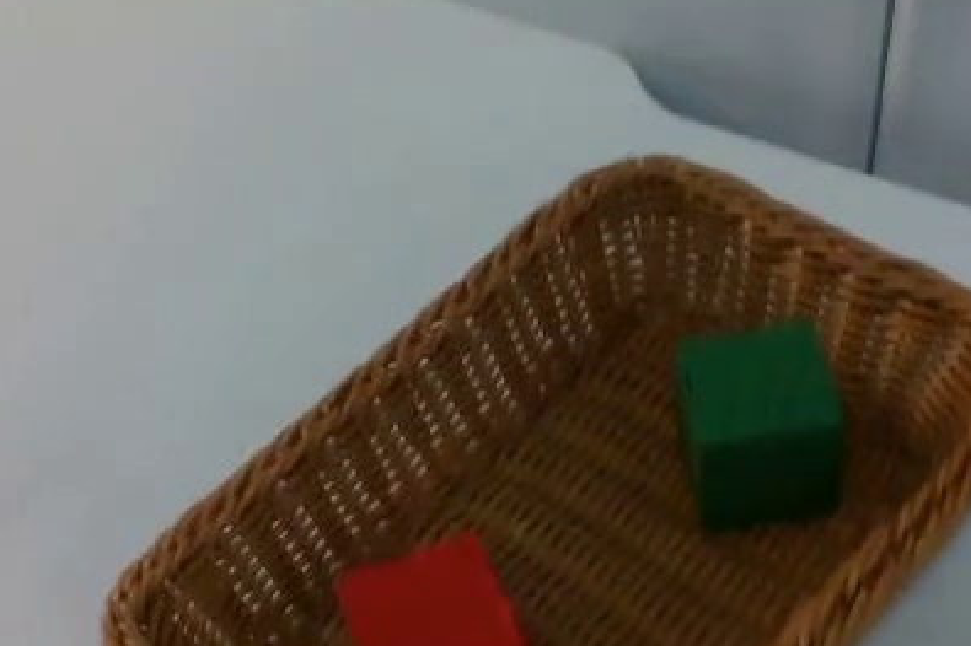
The estimated width of the green cube at (758, 391) is 5 cm.
Looking through the camera, the basket at (512, 421) is about 57 cm away.
The estimated depth of the green cube at (758, 391) from the camera is 50 cm.
